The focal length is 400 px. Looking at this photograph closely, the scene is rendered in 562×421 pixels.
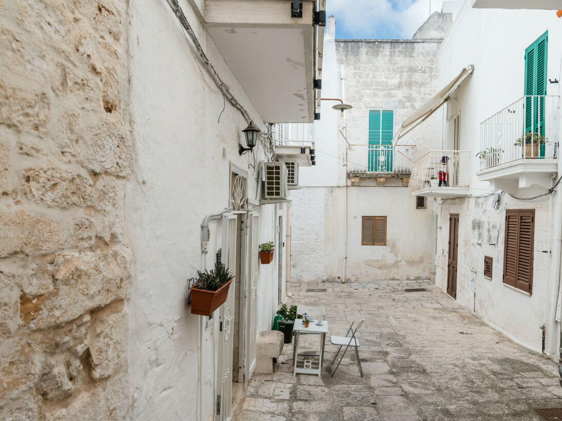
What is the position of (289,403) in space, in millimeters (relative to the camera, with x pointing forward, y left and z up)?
(5370, -118, -2589)

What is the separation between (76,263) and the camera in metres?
1.66

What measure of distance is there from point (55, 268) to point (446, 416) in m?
5.20

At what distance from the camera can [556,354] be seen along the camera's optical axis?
6.91 metres

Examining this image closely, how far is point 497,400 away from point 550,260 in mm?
2996

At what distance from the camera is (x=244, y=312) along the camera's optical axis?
17.9ft

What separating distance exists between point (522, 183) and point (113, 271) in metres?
7.49

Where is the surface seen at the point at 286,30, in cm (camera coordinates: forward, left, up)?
(343, -5, 154)

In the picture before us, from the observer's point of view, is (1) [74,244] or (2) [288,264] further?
(2) [288,264]

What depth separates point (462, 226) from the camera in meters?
11.8

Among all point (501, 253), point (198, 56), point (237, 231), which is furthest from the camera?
point (501, 253)

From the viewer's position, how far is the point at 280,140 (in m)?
10.3

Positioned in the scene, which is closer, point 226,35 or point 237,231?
point 226,35

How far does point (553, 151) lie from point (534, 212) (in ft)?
4.08

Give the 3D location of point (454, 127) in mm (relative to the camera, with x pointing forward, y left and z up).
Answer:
(13011, -5620, 2710)

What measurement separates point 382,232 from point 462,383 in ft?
31.0

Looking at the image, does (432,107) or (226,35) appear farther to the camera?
(432,107)

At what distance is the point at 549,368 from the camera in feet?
21.9

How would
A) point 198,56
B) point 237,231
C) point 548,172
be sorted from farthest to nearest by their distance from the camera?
point 548,172, point 237,231, point 198,56

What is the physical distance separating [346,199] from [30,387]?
14413 millimetres

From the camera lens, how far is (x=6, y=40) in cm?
128

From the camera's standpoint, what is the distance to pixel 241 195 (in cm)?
540

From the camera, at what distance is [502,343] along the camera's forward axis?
8.11 m
